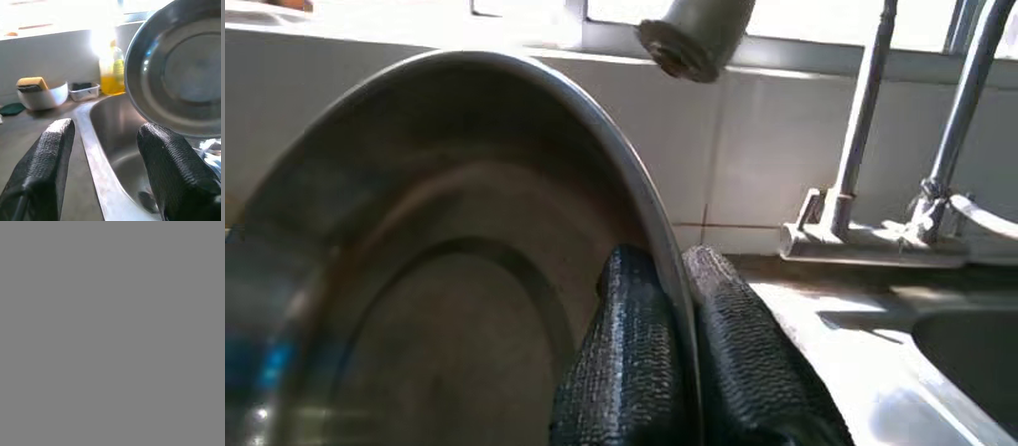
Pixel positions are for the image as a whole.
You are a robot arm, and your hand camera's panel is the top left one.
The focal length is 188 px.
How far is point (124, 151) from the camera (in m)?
0.549
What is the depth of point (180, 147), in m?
0.070
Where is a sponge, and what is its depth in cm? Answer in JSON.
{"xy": [33, 82], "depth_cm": 46.4}
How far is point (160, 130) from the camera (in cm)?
8.6
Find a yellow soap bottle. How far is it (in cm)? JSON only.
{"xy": [112, 71], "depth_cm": 54.9}
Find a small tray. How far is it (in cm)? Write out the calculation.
Position in the image: (85, 90)
Endpoints: (69, 91), (99, 91)
Size in the image = 99 − 69 = 30 px
True size ≈ 8.8 cm
Distance from the camera = focal length × true size ÷ size in the image = 188 × 8.8 ÷ 30 = 55.1 cm
